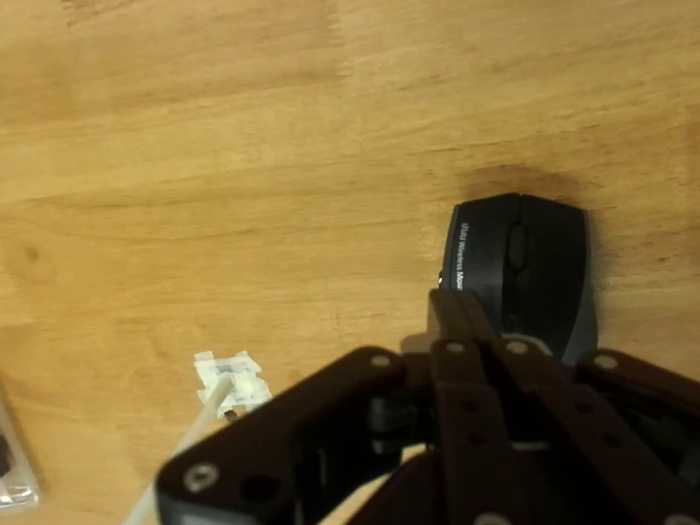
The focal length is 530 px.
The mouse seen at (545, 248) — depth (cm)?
21.5
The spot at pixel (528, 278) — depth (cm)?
21.4
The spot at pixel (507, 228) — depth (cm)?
21.6
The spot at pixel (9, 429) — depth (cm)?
38.5
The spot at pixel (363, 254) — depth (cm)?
26.5
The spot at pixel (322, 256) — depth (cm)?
27.2
